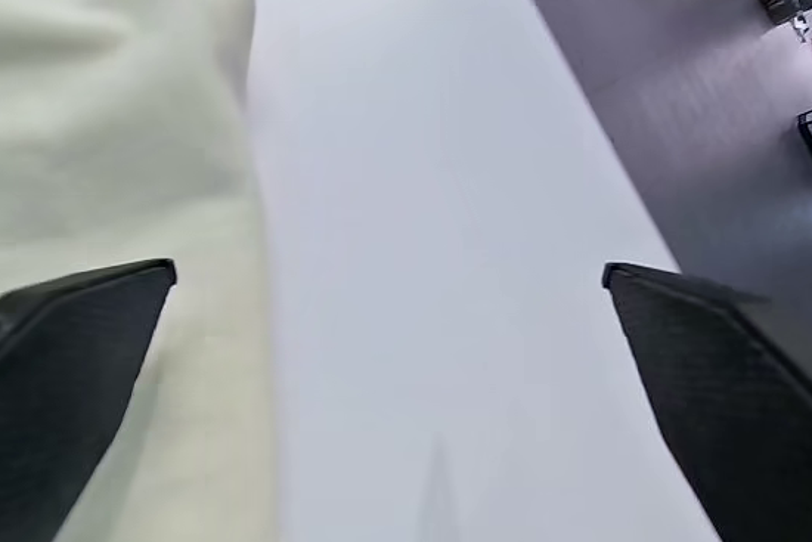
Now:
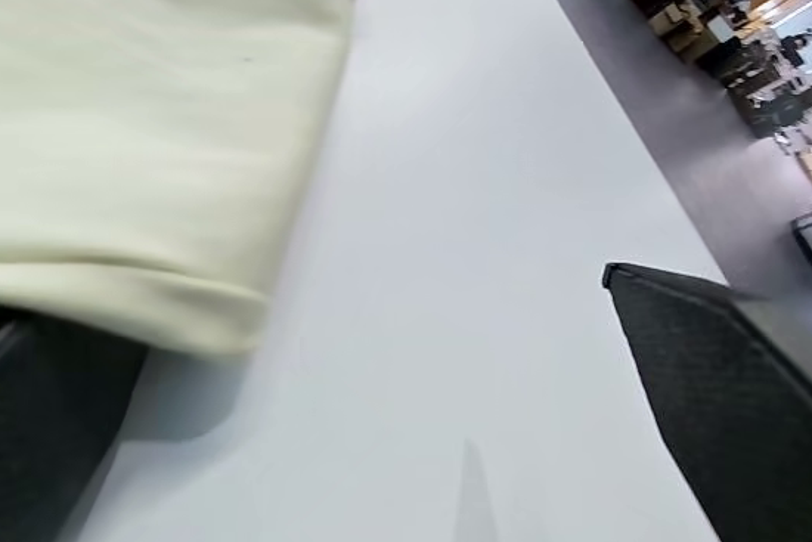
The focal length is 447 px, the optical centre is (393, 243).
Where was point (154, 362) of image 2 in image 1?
out of view
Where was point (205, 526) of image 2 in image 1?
out of view
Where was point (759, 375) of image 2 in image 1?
on the gripper
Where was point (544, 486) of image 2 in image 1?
out of view
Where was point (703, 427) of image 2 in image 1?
on the gripper
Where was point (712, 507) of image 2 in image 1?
on the gripper
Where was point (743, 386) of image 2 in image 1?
on the gripper
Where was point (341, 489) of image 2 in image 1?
out of view
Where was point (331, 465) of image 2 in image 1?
out of view
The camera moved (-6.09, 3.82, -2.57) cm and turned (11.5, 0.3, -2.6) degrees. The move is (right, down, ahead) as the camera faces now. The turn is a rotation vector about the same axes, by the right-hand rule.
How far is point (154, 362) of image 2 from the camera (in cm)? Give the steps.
In image 1: out of view, so can't triangulate
Depth by eye ≈ 8.4 cm
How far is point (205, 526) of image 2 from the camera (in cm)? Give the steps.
In image 1: out of view, so can't triangulate
Depth by eye ≈ 7.8 cm
